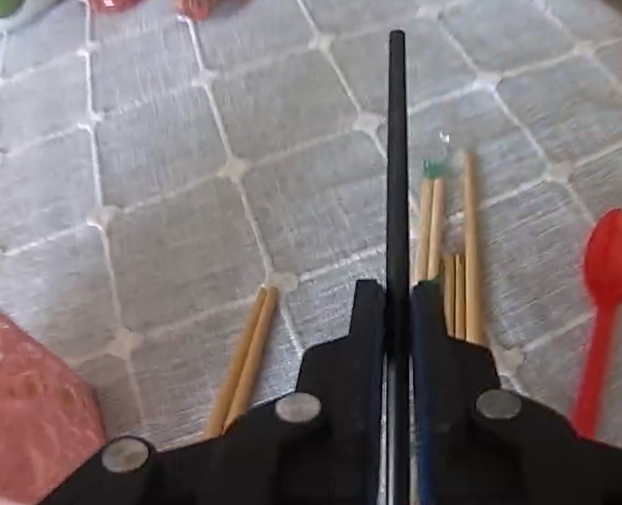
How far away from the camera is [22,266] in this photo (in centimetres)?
26.1

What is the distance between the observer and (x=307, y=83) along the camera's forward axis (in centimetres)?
30.1

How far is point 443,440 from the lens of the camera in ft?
0.256

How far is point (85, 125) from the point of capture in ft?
0.995

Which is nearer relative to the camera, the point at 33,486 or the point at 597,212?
the point at 33,486

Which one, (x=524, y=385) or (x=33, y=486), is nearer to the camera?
(x=33, y=486)

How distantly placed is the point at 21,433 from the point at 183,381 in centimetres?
8.4

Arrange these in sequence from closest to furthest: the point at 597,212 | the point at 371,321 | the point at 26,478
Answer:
1. the point at 371,321
2. the point at 26,478
3. the point at 597,212

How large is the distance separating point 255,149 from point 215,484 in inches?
8.94

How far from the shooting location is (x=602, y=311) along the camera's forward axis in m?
0.209

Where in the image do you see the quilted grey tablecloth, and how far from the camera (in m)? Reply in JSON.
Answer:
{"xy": [258, 95], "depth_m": 0.300}

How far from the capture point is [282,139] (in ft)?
0.930

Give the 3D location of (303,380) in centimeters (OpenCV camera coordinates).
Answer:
(-0.2, 2.2, 9.6)

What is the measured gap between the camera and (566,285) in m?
0.224

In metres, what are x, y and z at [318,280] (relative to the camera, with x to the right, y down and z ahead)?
(0.003, 0.012, 0.243)

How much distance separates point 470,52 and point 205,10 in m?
0.173

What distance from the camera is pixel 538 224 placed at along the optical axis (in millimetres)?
240

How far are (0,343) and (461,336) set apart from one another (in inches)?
6.68
